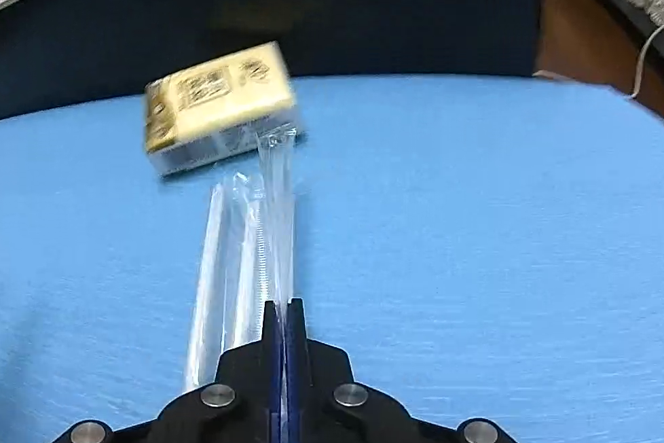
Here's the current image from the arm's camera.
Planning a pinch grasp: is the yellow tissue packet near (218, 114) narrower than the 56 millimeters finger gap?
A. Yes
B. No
B

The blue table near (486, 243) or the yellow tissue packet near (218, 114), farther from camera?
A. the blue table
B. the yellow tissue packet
B

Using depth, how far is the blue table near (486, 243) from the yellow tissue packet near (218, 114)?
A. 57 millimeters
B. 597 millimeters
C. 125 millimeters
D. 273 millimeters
C

